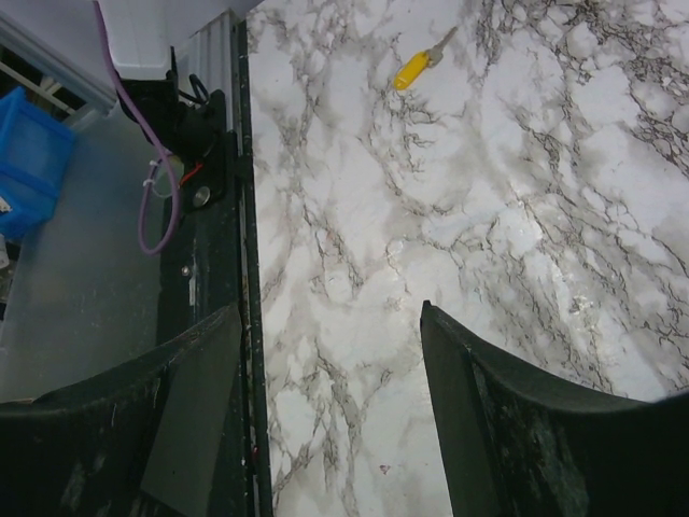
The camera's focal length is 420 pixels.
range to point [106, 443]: 6.6 cm
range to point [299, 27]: 59.3 cm
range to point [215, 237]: 51.3 cm
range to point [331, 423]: 35.5 cm
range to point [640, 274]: 28.6 cm
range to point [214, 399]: 11.9 cm
